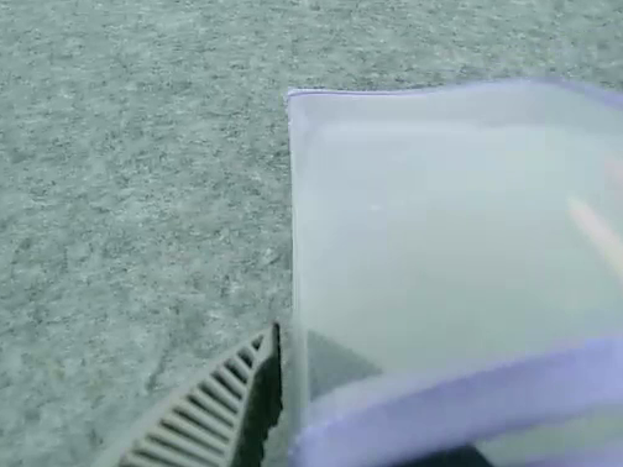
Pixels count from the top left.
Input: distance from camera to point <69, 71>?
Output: Somewhere near 29.7 cm.
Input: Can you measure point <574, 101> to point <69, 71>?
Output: My estimate is 25.8 cm.
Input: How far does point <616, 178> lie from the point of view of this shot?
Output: Looks like 24.6 cm.
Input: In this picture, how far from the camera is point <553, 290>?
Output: 21.0 cm from the camera.
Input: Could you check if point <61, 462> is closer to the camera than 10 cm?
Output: no
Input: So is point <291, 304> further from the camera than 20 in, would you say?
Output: no
